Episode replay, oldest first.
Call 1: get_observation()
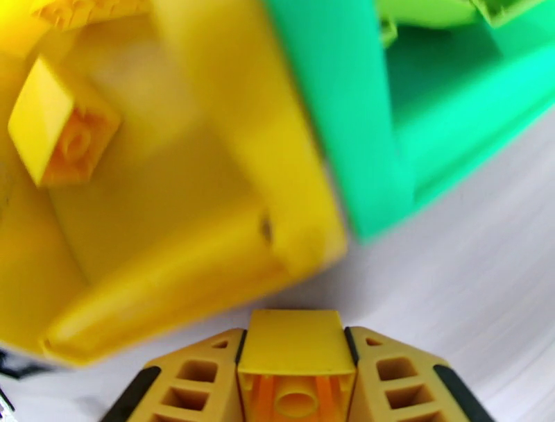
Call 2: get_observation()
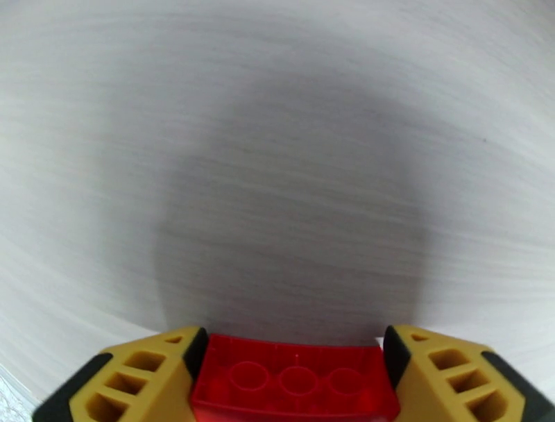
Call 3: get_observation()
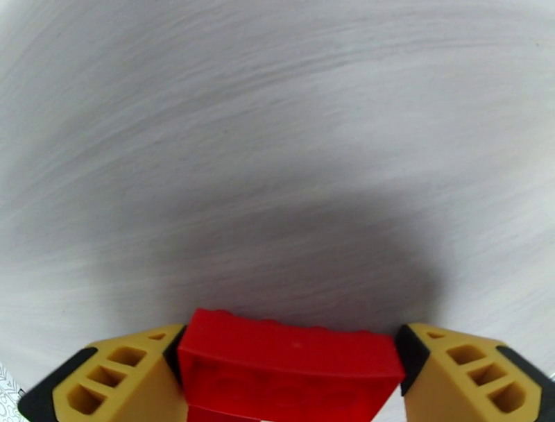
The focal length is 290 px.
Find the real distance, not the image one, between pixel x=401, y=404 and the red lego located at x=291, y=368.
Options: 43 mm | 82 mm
82 mm
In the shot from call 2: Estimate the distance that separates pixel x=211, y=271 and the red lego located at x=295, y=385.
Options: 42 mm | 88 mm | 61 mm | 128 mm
42 mm
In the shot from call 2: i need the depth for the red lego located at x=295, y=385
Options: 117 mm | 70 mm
70 mm
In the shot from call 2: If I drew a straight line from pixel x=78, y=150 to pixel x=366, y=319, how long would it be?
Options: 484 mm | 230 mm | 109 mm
109 mm
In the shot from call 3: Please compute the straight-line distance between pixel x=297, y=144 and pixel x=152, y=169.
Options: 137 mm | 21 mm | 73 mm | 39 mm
39 mm
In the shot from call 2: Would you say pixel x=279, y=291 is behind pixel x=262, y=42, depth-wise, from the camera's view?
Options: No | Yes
Yes
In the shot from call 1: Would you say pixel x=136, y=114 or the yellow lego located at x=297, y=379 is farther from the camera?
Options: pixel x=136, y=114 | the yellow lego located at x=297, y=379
pixel x=136, y=114
